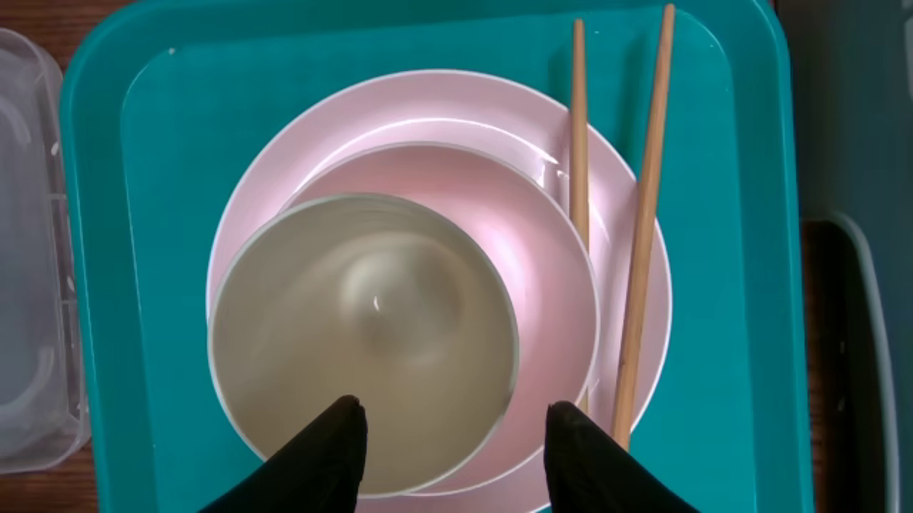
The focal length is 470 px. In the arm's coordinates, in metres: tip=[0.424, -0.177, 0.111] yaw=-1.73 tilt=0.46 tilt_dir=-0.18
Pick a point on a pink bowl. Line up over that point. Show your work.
Pink bowl: pixel (482, 194)
Spot straight below the gripper: (452, 341)
Gap right in the picture ≈ 0.011 m
Gap up in the picture ≈ 0.057 m
Picture right, in the arm's axes = (cos(yaw), sin(yaw)) = (cos(-1.73), sin(-1.73)) = (-0.159, -0.987)
Picture up, in the arm's axes = (-sin(yaw), cos(yaw)) = (0.987, -0.159)
Move = gap right · picture right + gap up · picture up = 0.011 · (-0.159, -0.987) + 0.057 · (0.987, -0.159) = (0.055, -0.020) m
New position = tip + move = (0.424, -0.177) + (0.055, -0.020) = (0.479, -0.197) m
Distance to move = √(0.055² + (-0.020)²) = 0.059 m
Lined up to begin with (within 0.02 m)? 0.059 ≥ 0.02, so no
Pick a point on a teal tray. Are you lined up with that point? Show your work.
Teal tray: pixel (197, 71)
Spot straight below the gripper: (452, 341)
Gap right in the picture ≈ -0.113 m
Gap up in the picture ≈ 0.113 m
Picture right, in the arm's axes = (cos(yaw), sin(yaw)) = (cos(-1.73), sin(-1.73)) = (-0.159, -0.987)
Picture up, in the arm's axes = (-sin(yaw), cos(yaw)) = (0.987, -0.159)
Move = gap right · picture right + gap up · picture up = -0.113 · (-0.159, -0.987) + 0.113 · (0.987, -0.159) = (0.129, 0.094) m
New position = tip + move = (0.424, -0.177) + (0.129, 0.094) = (0.553, -0.083) m
Distance to move = √(0.129² + 0.094²) = 0.160 m
Lined up (within 0.02 m)? 0.160 ≥ 0.02, so no
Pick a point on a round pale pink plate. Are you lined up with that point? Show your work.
Round pale pink plate: pixel (474, 111)
Spot straight below the gripper: (452, 341)
Gap right in the picture ≈ 0.007 m
Gap up in the picture ≈ 0.092 m
Picture right, in the arm's axes = (cos(yaw), sin(yaw)) = (cos(-1.73), sin(-1.73)) = (-0.159, -0.987)
Picture up, in the arm's axes = (-sin(yaw), cos(yaw)) = (0.987, -0.159)
Move = gap right · picture right + gap up · picture up = 0.007 · (-0.159, -0.987) + 0.092 · (0.987, -0.159) = (0.090, -0.022) m
New position = tip + move = (0.424, -0.177) + (0.090, -0.022) = (0.514, -0.199) m
Distance to move = √(0.090² + (-0.022)²) = 0.093 m
Lined up (within 0.02 m)? 0.093 ≥ 0.02, so no
